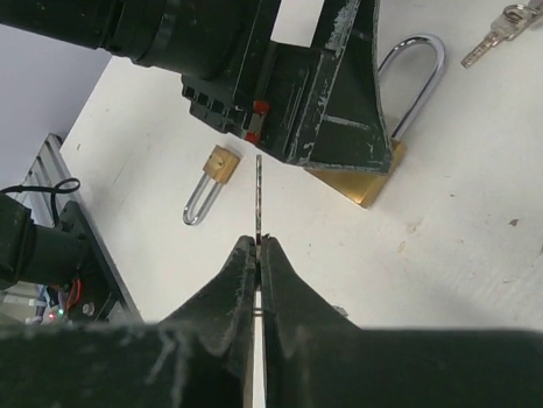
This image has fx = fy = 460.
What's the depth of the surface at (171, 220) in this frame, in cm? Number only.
42.2
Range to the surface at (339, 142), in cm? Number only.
22.4
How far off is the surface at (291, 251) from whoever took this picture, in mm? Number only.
315
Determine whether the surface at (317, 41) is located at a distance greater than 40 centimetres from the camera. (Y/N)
N
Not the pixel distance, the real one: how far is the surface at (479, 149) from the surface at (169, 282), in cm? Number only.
26.9
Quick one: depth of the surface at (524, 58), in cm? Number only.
24.6
